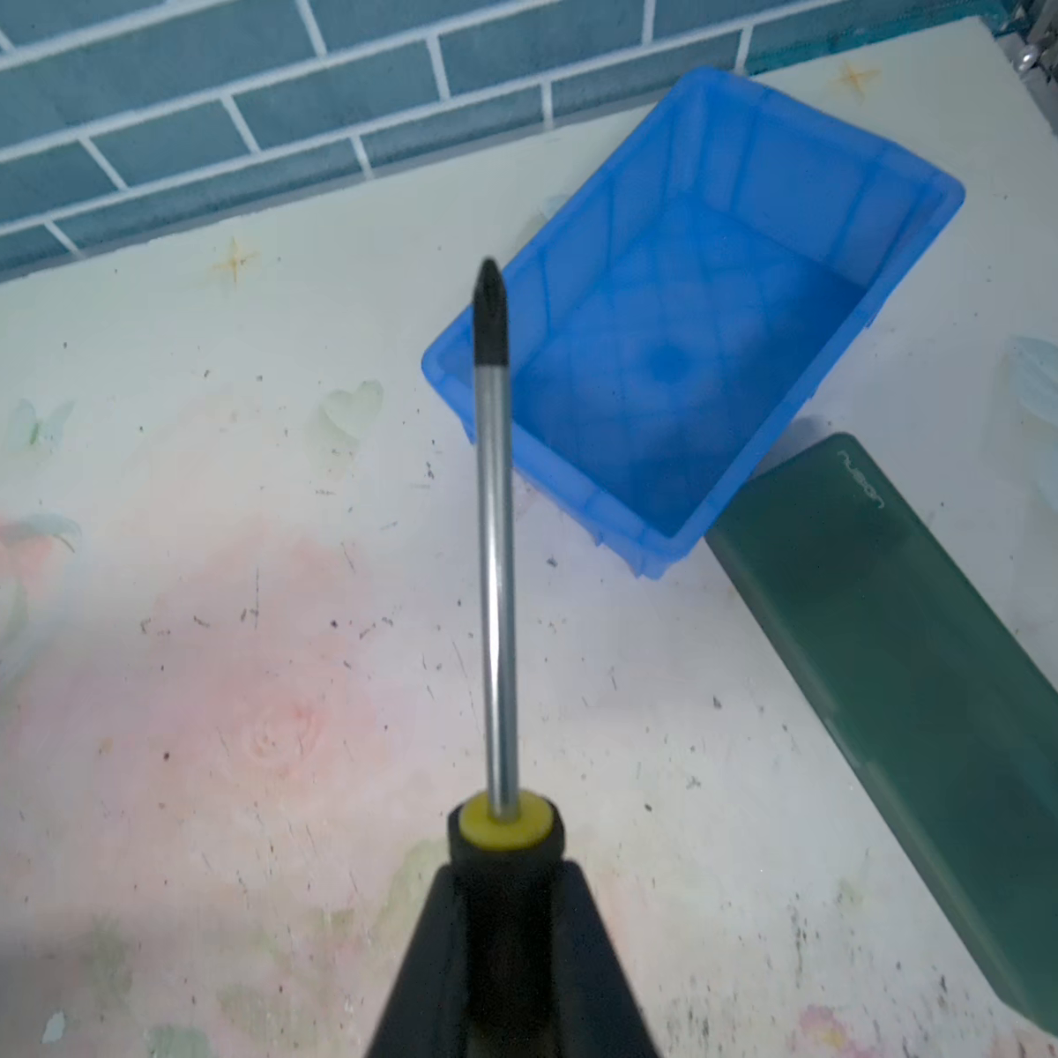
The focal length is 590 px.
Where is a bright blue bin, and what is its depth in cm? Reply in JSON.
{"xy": [708, 273], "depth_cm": 31.9}
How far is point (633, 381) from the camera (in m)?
0.305
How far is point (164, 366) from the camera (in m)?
0.363
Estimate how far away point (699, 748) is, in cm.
25.1
